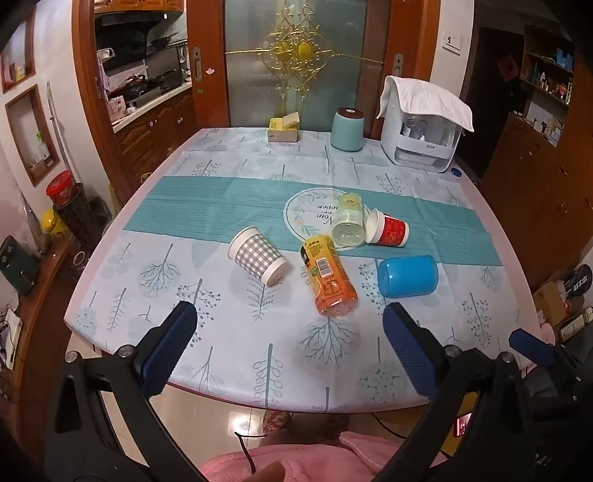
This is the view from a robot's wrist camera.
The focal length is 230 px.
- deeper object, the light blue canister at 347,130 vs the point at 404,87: The light blue canister at 347,130.
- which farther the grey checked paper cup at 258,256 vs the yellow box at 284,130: The yellow box.
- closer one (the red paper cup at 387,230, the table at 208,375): The table.
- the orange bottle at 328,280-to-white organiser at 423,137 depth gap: 11 in.
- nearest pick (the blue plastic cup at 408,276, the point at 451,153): The blue plastic cup at 408,276.
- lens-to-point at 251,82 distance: 30 in.
